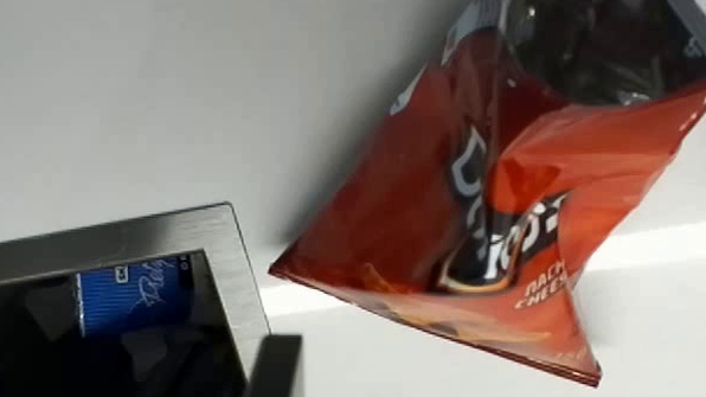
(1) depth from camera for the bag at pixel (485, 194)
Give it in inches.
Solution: Around 9.2 inches.
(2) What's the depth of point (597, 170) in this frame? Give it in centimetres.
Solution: Around 24.5 centimetres.
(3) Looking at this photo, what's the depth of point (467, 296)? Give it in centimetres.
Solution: Around 25.9 centimetres.
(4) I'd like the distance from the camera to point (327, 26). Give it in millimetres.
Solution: Around 320 millimetres.
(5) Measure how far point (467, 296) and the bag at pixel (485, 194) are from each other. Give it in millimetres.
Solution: Around 39 millimetres.
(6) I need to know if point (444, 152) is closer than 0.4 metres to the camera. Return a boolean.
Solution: True
